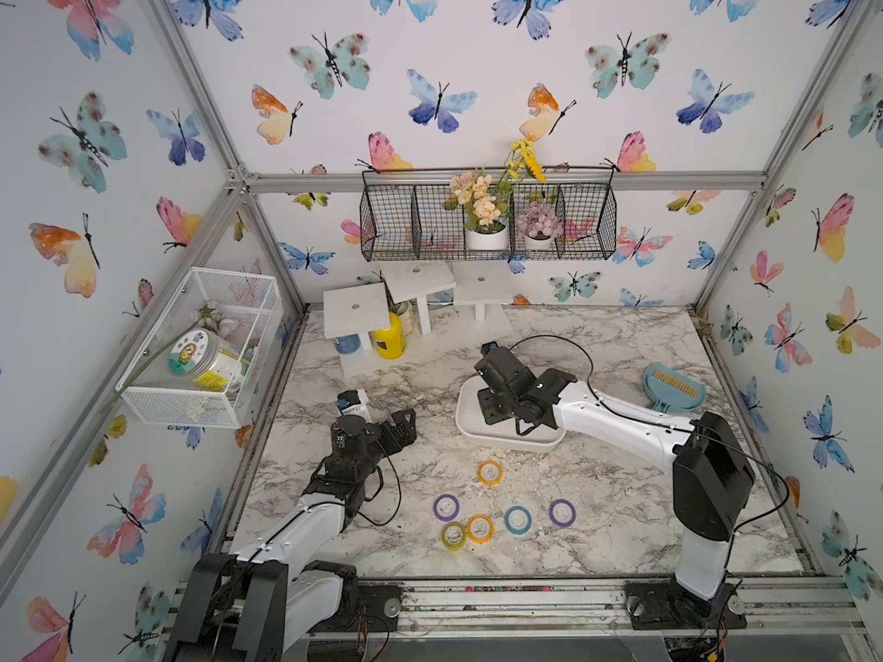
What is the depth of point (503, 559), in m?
0.813
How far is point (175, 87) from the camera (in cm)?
78.5
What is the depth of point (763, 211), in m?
0.995
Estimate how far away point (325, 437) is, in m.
0.970
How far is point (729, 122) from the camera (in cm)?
87.4
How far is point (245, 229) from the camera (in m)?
1.014
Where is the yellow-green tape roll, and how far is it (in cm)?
(453, 547), 81.7 cm
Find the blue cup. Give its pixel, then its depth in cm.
(350, 344), 107.8 cm
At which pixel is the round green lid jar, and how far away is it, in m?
(196, 352), 0.643 m
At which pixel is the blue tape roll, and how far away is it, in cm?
(517, 520), 85.7 cm
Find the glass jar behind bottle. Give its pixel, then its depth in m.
(408, 309), 1.111 m
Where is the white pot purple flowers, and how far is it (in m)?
(538, 224), 0.887 m
